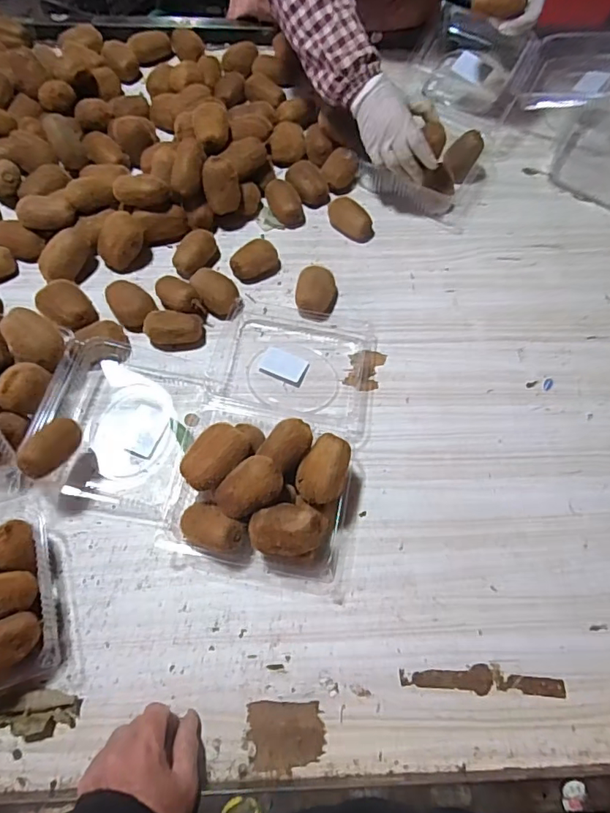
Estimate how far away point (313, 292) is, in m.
0.667
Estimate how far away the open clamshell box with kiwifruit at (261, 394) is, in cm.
59.3
